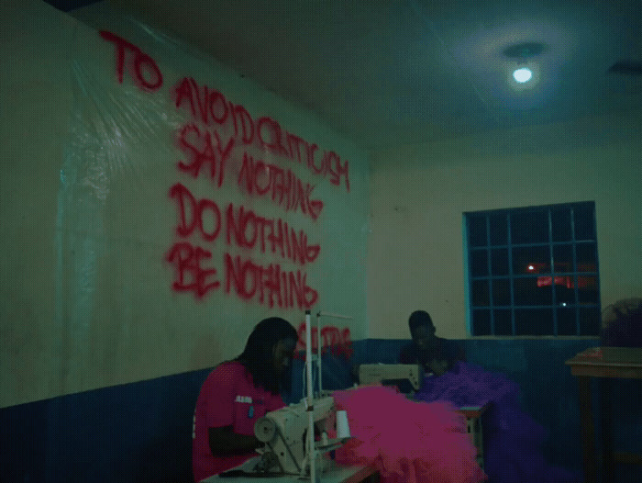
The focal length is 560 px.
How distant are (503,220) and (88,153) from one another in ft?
18.9

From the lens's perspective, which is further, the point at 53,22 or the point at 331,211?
the point at 331,211

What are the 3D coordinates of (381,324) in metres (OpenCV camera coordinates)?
(0.69, 0.93, 6.33)

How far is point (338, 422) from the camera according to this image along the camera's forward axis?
245 centimetres

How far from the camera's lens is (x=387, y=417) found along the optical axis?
2709 millimetres

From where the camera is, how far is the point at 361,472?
2475 mm

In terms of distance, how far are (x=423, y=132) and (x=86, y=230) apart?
3.92m

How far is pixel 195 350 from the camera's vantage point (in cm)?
377

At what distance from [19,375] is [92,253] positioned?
72 centimetres

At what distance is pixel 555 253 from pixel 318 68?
3.24 m

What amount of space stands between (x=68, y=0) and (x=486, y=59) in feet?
9.40

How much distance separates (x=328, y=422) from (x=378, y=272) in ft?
12.4

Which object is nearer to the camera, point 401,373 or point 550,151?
point 401,373

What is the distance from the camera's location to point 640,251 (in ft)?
17.3

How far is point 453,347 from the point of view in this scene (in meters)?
5.61

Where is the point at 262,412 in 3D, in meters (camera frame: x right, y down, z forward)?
(-0.32, 0.93, 3.06)

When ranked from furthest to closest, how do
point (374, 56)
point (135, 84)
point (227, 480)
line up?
point (374, 56)
point (135, 84)
point (227, 480)

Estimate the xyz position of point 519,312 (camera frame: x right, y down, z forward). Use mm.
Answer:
(4118, 1474, 11672)

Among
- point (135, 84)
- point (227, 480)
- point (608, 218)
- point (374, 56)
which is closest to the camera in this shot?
point (227, 480)

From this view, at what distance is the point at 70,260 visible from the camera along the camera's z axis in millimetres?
2912

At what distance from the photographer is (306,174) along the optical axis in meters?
5.25

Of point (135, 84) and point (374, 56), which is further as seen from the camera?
point (374, 56)

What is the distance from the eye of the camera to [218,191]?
4055 mm
